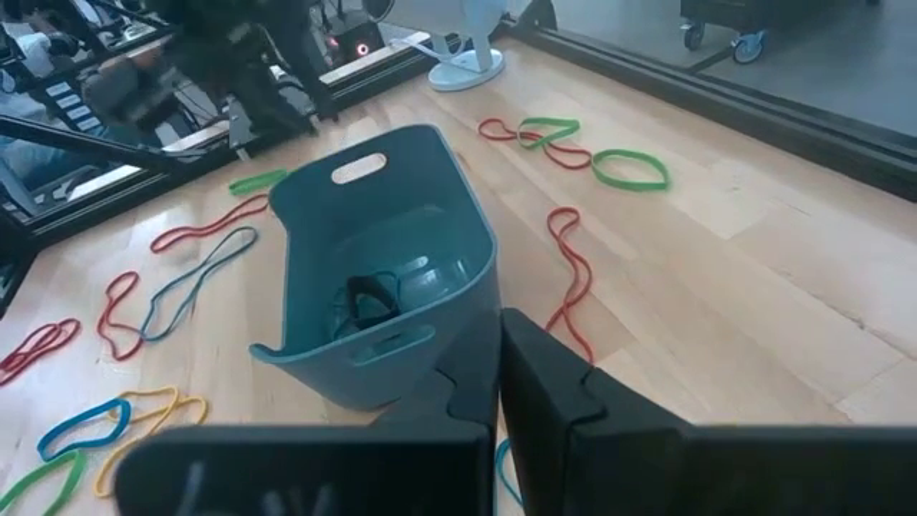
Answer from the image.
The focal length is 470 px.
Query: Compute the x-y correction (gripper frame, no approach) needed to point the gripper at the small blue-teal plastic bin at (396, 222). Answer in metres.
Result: left by 0.066; down by 0.059
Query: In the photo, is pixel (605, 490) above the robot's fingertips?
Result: no
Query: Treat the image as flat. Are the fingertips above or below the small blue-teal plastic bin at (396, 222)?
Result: below
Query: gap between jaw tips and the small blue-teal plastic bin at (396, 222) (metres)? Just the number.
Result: 0.313
